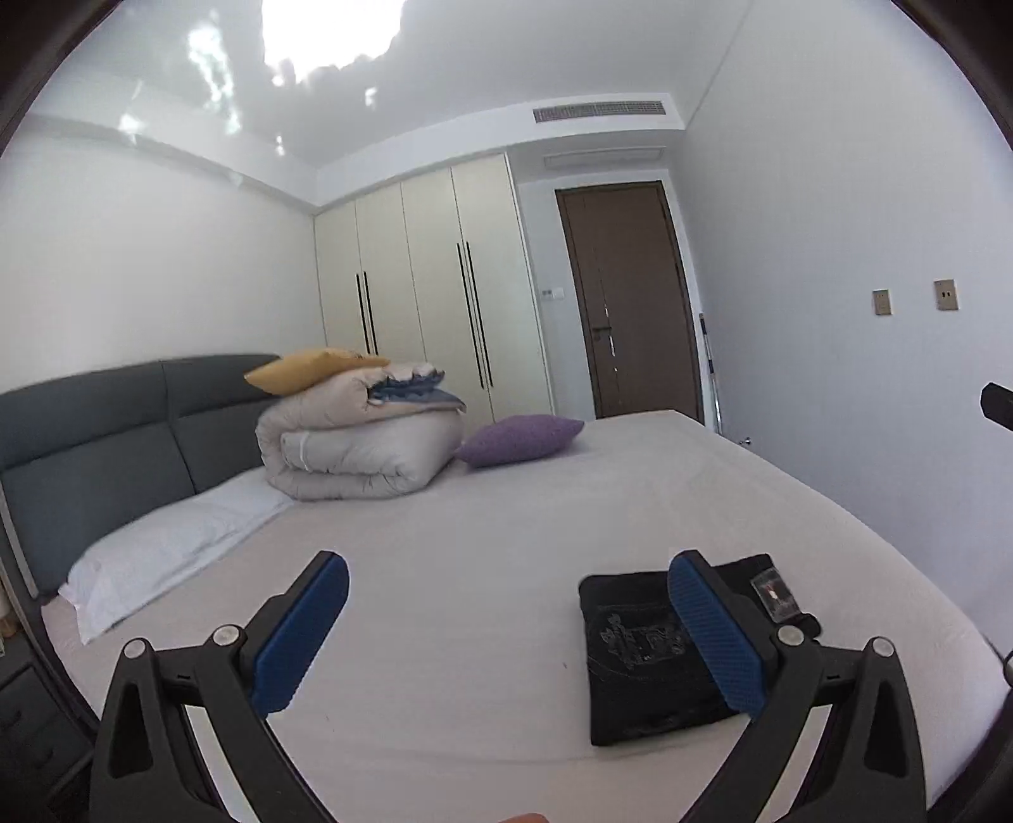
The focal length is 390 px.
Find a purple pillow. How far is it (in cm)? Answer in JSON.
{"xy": [518, 438], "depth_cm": 131.3}
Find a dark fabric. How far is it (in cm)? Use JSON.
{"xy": [649, 678], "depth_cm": 29.2}
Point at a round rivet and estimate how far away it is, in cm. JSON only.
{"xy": [789, 635], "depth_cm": 6.7}
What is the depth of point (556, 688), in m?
0.34
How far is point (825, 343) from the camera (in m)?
1.45
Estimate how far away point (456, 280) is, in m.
2.77
